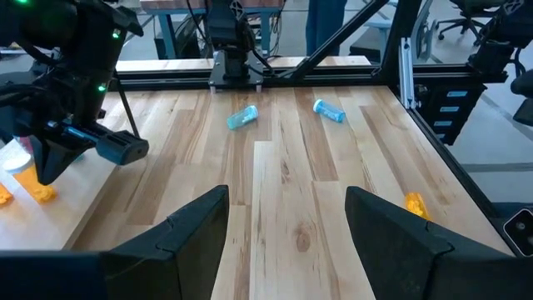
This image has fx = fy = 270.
required lateral move for the orange bottle located at <19, 166> ... Left
the orange bottle located at <19, 166> along-axis offset from the jaw tips ... 0.179 m
